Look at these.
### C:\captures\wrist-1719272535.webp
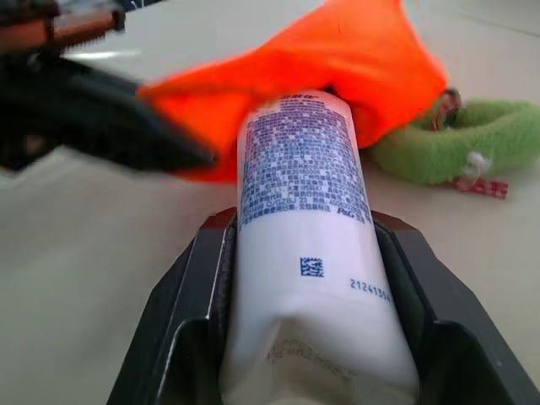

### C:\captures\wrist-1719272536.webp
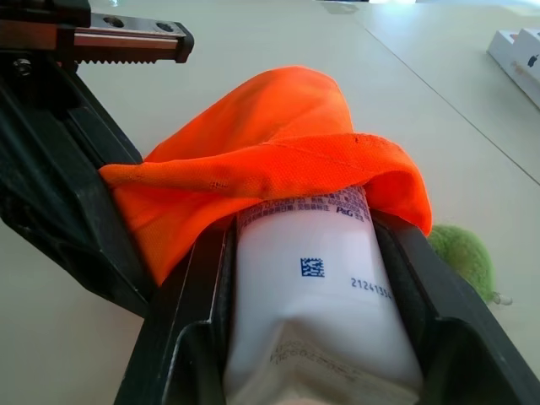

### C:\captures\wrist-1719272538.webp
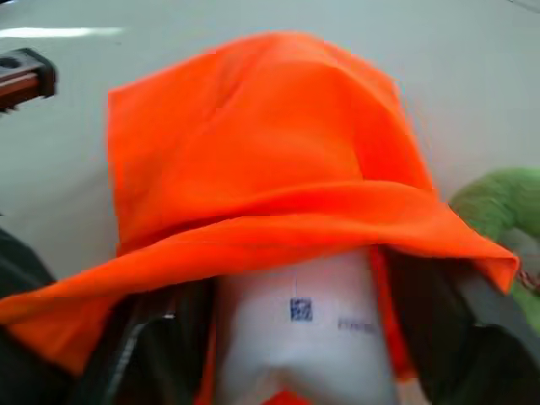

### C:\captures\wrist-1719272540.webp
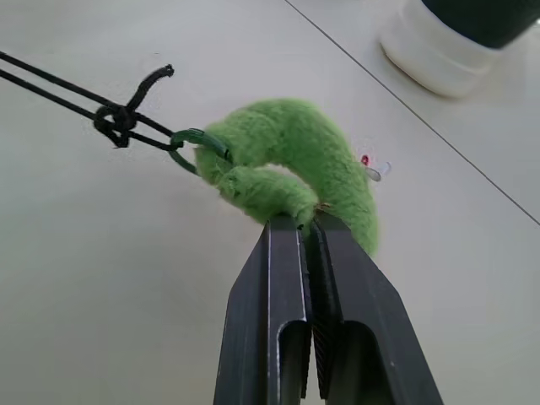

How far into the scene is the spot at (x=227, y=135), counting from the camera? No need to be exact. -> 10cm
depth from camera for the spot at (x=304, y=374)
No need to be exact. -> 6cm
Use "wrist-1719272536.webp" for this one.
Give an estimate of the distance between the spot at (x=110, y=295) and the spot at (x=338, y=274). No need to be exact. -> 5cm
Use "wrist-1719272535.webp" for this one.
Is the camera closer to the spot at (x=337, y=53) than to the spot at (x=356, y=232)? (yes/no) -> No
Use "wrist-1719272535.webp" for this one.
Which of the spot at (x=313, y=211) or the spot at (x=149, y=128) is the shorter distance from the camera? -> The spot at (x=313, y=211)
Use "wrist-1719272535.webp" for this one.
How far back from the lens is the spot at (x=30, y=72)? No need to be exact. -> 11cm
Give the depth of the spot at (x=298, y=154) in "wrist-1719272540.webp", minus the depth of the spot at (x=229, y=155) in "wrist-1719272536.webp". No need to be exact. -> 4cm
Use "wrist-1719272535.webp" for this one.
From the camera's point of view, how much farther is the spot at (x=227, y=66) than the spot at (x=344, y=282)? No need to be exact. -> 5cm
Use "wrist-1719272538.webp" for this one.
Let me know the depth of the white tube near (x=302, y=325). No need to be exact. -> 6cm
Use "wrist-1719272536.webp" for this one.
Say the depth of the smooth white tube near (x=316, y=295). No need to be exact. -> 6cm
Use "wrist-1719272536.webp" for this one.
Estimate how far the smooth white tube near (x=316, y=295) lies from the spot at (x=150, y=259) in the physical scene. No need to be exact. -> 4cm
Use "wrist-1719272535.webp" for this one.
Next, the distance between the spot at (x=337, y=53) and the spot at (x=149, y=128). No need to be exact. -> 7cm
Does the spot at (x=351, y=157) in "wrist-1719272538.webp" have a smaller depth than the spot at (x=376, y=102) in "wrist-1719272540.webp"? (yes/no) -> Yes
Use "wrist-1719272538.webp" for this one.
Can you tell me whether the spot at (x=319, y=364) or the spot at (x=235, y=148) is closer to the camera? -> The spot at (x=319, y=364)
